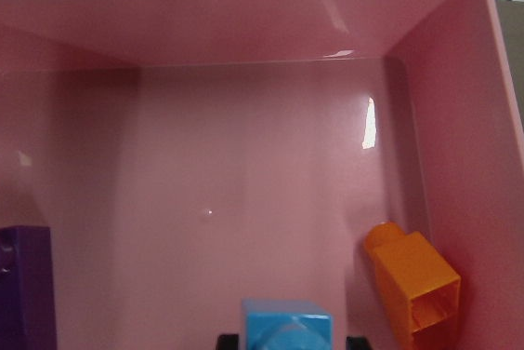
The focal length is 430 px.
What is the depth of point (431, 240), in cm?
28.7
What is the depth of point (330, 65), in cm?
31.9
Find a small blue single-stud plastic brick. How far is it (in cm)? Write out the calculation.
Pixel: (276, 324)
Edge pixels: (243, 324), (332, 324)
Apparent span = 332 - 243 = 89 px
True span ~ 3.1 cm
Distance from the camera = focal length * true span / apparent span = 430 * 3.1 / 89 = 15.0 cm
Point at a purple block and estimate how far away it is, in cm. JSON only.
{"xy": [6, 263], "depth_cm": 23.7}
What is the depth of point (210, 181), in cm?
29.5
